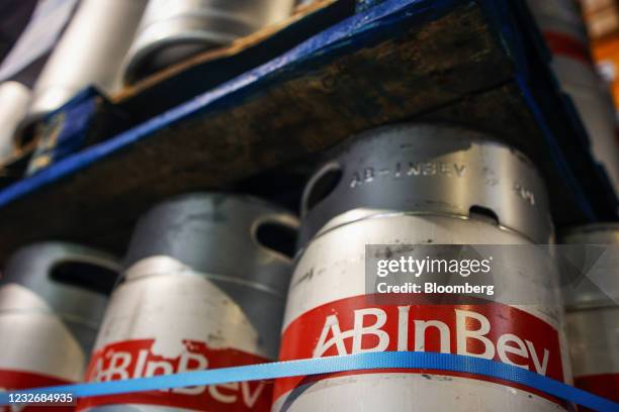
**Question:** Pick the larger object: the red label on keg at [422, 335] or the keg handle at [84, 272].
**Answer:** The red label on keg.

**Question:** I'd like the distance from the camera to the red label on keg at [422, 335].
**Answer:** 40.0 in.

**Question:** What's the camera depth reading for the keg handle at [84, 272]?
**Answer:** 67.5 in.

